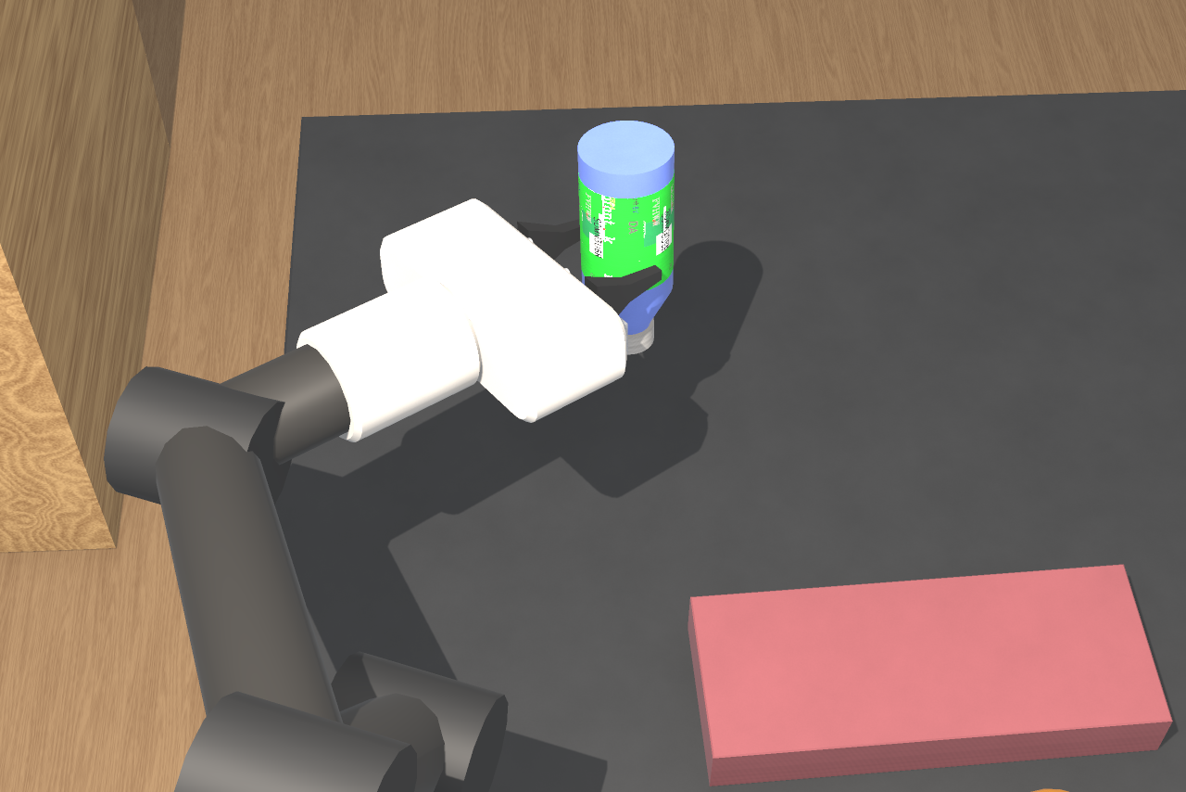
the spot at 208,369 or the bottle at pixel 628,213 nearer to camera
1. the spot at 208,369
2. the bottle at pixel 628,213
-> 2
In this picture, how far from the camera is the box at pixel 923,674?
1. 1019 mm
2. 558 mm
3. 167 mm
4. 306 mm
-> 1
Depth order question: does the spot at 330,390 come after the spot at 216,223 going away from the camera?
1. Yes
2. No
-> 2
